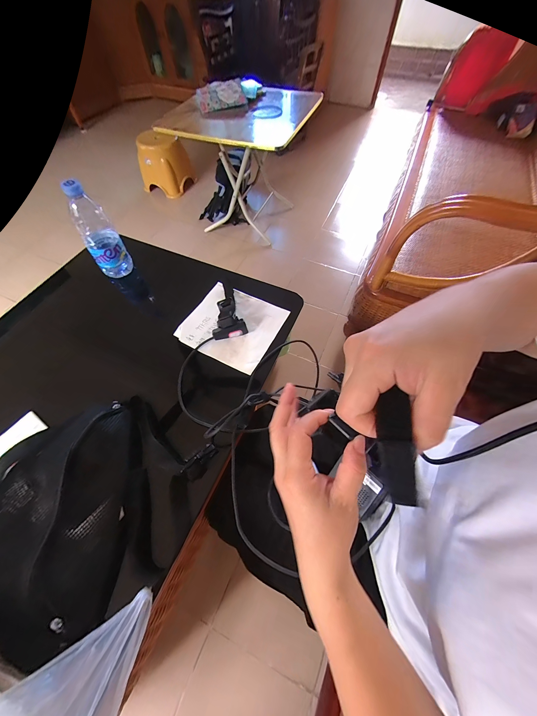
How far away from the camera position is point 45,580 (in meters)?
0.288

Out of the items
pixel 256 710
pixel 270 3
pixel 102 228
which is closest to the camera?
pixel 102 228

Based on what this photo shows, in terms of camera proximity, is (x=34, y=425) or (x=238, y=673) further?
(x=238, y=673)

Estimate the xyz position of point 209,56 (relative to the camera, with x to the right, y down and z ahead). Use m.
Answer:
(-0.357, -1.841, 1.512)

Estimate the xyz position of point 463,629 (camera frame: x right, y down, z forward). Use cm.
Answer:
(14.1, 19.6, 17.9)

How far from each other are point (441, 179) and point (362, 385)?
153.9 centimetres

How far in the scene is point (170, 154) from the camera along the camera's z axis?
4.831 feet

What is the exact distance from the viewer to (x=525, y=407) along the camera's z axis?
0.235m

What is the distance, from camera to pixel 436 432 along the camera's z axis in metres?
0.142

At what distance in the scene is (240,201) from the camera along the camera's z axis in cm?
131.1

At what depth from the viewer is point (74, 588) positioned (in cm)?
30.4

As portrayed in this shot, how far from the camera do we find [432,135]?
1.345 metres

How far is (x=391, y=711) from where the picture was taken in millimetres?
166

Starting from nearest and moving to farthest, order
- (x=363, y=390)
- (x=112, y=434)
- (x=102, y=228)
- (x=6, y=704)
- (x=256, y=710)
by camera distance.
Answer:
(x=363, y=390) < (x=6, y=704) < (x=112, y=434) < (x=102, y=228) < (x=256, y=710)

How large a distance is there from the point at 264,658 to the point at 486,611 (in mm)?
782

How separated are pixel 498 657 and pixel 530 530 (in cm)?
8.1

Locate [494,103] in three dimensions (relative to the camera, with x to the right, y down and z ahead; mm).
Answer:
(1174, -1320, 1289)

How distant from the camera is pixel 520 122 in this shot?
4.021 feet

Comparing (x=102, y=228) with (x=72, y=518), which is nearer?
(x=72, y=518)

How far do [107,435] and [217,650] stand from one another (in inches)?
28.63

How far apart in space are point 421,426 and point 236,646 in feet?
3.011

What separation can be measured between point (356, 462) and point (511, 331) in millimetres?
192
